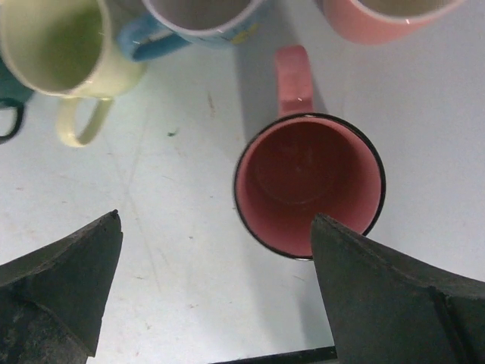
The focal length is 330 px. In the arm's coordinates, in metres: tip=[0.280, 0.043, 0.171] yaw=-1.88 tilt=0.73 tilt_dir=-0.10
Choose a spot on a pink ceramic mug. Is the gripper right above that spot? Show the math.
Pink ceramic mug: pixel (308, 182)
Where the gripper would land: (230, 195)
Offset right in the picture ≈ 0.055 m
Offset up in the picture ≈ -0.010 m (measured in the arm's xy plane; from this camera angle, the point appears above the landing spot)
Picture right, in the arm's axes = (cos(yaw), sin(yaw)) = (cos(-1.88), sin(-1.88)) = (-0.304, -0.953)
Picture up, in the arm's axes = (-sin(yaw), cos(yaw)) = (0.953, -0.304)
Move = offset right × picture right + offset up × picture up = 0.055 × (-0.304, -0.953) + (-0.010) × (0.953, -0.304) = (-0.026, -0.049) m
New position = tip + move = (0.280, 0.043) + (-0.026, -0.049) = (0.254, -0.006) m
Length of the move = √((-0.026)² + (-0.049)²) = 0.055 m
Lined up (within 0.02 m)? 0.055 ≥ 0.02, so no
